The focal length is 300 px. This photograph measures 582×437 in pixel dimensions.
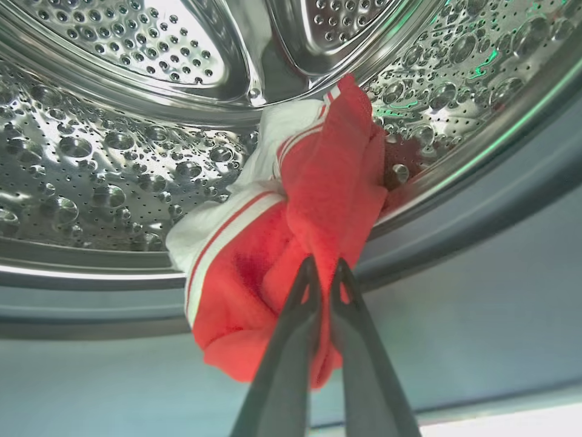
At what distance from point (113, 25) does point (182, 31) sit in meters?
0.063

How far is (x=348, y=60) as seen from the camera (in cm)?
31.7

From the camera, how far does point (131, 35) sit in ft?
1.010

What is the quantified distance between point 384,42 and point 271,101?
13.9cm

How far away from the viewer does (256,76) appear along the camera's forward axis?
1.139 feet

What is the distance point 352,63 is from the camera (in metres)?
0.315

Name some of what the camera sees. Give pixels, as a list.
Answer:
- perforated steel drum [84, 164]

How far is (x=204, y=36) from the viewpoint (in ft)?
1.023

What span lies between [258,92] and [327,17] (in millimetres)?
109

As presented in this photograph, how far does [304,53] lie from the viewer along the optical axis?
328mm

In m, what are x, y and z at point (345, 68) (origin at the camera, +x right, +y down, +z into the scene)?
(0.058, -0.161, 0.321)

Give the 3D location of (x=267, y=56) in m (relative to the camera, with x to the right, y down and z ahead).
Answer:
(-0.025, -0.174, 0.330)

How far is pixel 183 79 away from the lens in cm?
34.5

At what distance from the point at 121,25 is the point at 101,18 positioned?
0.017 meters

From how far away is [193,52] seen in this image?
324mm
